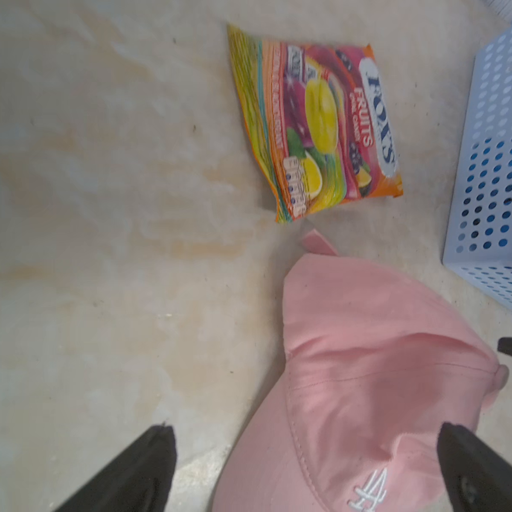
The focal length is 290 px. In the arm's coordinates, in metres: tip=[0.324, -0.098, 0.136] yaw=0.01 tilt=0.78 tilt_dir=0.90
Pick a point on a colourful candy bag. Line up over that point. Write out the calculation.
Colourful candy bag: at (323, 129)
Where the gripper would land: (206, 368)
Offset right in the picture ≈ 0.074 m
Offset up in the picture ≈ 0.166 m
Picture right, in the arm's axes = (cos(yaw), sin(yaw)) = (cos(0.01), sin(0.01)) = (1.000, 0.010)
Picture up, in the arm's axes = (-sin(yaw), cos(yaw)) = (-0.010, 1.000)
Move = offset right × picture right + offset up × picture up = 0.074 × (1.000, 0.010) + 0.166 × (-0.010, 1.000) = (0.072, 0.167) m
New position = tip + move = (0.324, -0.098) + (0.072, 0.167) = (0.396, 0.069) m
Length of the move = √(0.072² + 0.167²) = 0.182 m
Already lined up (within 0.02 m)? 0.182 ≥ 0.02, so no
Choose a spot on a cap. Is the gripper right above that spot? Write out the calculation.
Cap: at (366, 377)
Where the gripper would land: (206, 368)
Offset right in the picture ≈ 0.088 m
Offset up in the picture ≈ -0.005 m
Picture right, in the arm's axes = (cos(yaw), sin(yaw)) = (cos(0.01), sin(0.01)) = (1.000, 0.010)
Picture up, in the arm's axes = (-sin(yaw), cos(yaw)) = (-0.010, 1.000)
Move = offset right × picture right + offset up × picture up = 0.088 × (1.000, 0.010) + (-0.005) × (-0.010, 1.000) = (0.088, -0.004) m
New position = tip + move = (0.324, -0.098) + (0.088, -0.004) = (0.412, -0.102) m
Length of the move = √(0.088² + (-0.004)²) = 0.088 m
Lined up (within 0.02 m)? 0.088 ≥ 0.02, so no
